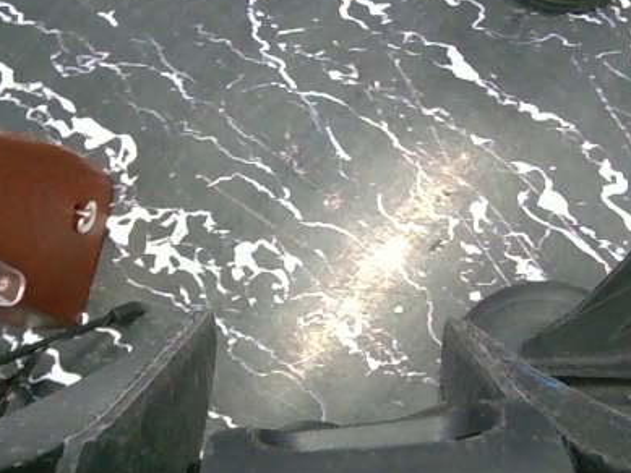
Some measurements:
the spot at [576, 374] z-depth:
21.2 centimeters
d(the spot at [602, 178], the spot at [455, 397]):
32.9 centimeters
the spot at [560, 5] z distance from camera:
42.7 centimeters
